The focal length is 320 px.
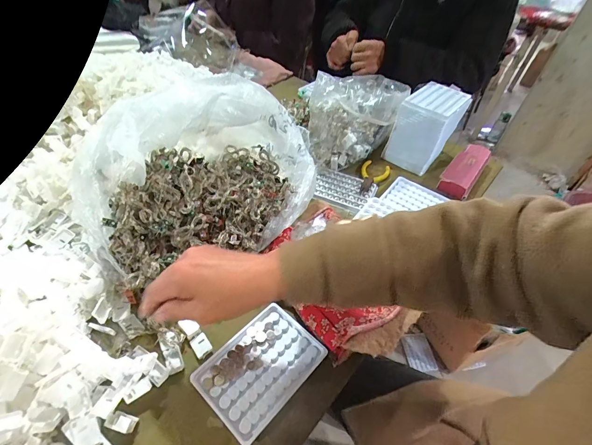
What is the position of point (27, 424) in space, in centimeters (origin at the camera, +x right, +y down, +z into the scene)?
(-23.6, 17.8, 27.7)

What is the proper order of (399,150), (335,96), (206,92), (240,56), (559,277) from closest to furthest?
1. (559,277)
2. (206,92)
3. (335,96)
4. (399,150)
5. (240,56)

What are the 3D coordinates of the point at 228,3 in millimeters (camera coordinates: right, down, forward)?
(-238, -770, 1110)

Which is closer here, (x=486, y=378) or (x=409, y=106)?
(x=409, y=106)

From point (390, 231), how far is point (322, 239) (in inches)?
2.50

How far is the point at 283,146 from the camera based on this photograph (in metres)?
0.501

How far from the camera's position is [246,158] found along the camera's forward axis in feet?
1.675

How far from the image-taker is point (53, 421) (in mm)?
293

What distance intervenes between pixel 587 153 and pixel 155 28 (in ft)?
6.696

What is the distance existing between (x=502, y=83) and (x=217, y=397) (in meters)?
2.751

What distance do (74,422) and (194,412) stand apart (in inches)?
4.19

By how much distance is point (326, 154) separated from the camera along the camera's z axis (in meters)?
0.594

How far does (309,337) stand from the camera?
0.383 metres

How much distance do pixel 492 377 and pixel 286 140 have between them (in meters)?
1.029

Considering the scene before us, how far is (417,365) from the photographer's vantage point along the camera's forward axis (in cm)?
107.0

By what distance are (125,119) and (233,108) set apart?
132 millimetres

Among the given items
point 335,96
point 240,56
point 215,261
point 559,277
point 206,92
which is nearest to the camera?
point 559,277

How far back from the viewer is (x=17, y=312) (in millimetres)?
326

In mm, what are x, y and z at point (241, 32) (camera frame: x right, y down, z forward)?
(-202, -699, 1158)

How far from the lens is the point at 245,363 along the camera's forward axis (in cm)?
35.8

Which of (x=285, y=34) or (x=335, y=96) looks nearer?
(x=335, y=96)

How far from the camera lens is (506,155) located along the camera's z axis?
76.96 inches
